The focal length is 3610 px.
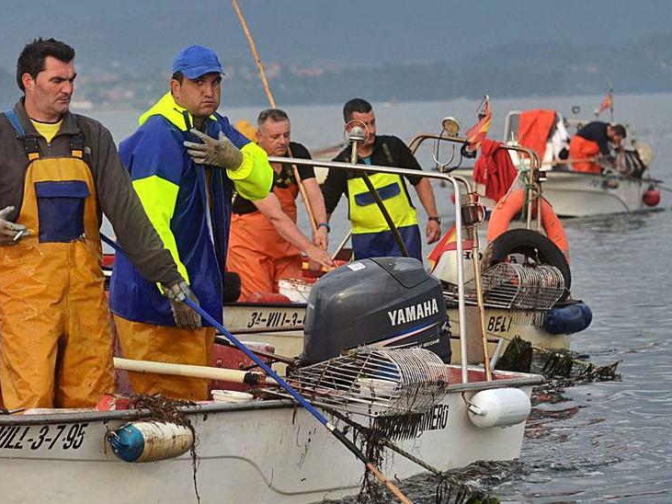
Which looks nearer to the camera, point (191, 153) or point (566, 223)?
point (191, 153)

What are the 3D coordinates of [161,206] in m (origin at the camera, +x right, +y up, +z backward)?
(-0.79, 0.21, -16.29)

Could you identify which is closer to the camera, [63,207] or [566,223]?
[63,207]

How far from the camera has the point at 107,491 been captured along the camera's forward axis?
50.6ft

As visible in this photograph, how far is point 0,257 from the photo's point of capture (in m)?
14.9

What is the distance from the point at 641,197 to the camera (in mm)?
68177

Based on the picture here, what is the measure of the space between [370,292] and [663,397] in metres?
8.52

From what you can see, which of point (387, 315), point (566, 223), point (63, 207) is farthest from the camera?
point (566, 223)

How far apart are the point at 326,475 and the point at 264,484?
2.46 ft

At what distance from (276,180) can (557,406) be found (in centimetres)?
257

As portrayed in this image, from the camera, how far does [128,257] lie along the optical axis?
626 inches

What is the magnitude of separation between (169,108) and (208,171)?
0.36 metres

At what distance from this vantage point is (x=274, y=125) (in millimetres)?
22997

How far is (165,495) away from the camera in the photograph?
15893 millimetres

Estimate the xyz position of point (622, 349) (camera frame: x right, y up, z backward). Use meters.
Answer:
(2.49, -0.85, -31.27)

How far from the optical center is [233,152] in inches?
637

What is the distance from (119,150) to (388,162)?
911 cm

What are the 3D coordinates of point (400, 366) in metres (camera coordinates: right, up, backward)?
(0.29, -0.52, -16.44)

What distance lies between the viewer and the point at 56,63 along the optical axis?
15006mm

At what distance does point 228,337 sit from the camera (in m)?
16.0

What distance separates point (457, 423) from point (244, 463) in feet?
7.80

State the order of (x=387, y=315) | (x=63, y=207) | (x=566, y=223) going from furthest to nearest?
1. (x=566, y=223)
2. (x=387, y=315)
3. (x=63, y=207)
